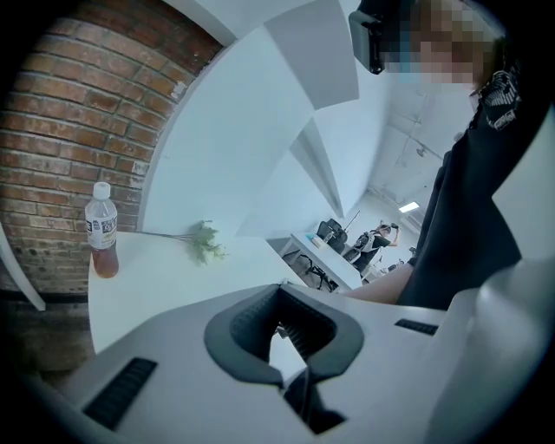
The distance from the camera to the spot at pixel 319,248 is 137.1 centimetres.
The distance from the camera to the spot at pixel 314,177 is 119.0 centimetres.
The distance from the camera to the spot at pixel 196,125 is 25.3 centimetres.
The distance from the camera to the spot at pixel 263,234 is 121.4 centimetres.
